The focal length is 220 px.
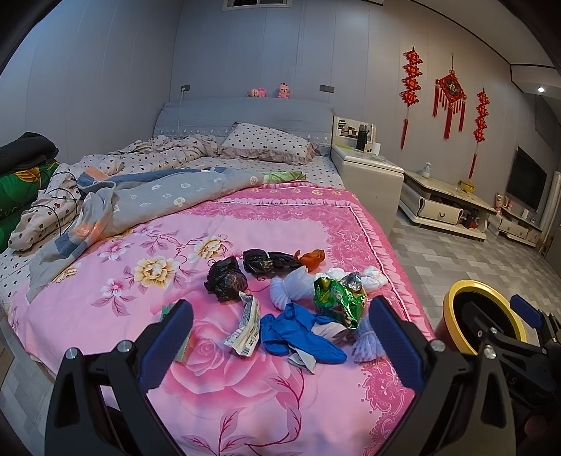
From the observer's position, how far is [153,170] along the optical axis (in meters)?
1.142

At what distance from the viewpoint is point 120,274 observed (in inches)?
14.35

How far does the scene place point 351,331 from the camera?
29.7 centimetres

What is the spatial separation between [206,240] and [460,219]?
8.719 ft

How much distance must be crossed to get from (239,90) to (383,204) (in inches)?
78.97

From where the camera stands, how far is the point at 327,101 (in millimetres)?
2102

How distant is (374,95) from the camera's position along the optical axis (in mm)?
1979

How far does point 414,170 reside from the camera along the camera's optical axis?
90.18 inches

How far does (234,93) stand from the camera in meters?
2.160

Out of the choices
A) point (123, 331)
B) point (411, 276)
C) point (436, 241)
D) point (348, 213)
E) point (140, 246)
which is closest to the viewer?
point (123, 331)

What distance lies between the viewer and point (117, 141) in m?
1.531

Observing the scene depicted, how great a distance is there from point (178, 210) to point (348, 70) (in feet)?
7.767

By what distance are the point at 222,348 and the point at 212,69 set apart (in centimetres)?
283.0

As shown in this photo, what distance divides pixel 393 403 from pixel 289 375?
145 millimetres

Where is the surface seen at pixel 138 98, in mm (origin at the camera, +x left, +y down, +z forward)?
(1490, -1391, 1629)

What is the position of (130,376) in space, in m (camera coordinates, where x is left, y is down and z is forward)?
(0.050, 0.049, 0.047)

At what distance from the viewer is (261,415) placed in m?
0.176

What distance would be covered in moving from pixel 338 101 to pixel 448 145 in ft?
5.096

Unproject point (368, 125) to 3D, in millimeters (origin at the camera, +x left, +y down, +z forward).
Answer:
(-920, -1084, 1985)

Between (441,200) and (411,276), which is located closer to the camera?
(411,276)

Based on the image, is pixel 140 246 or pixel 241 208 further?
pixel 241 208

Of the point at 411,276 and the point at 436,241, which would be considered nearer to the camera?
the point at 411,276

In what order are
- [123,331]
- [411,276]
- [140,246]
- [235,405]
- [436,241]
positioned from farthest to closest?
[436,241], [411,276], [140,246], [123,331], [235,405]
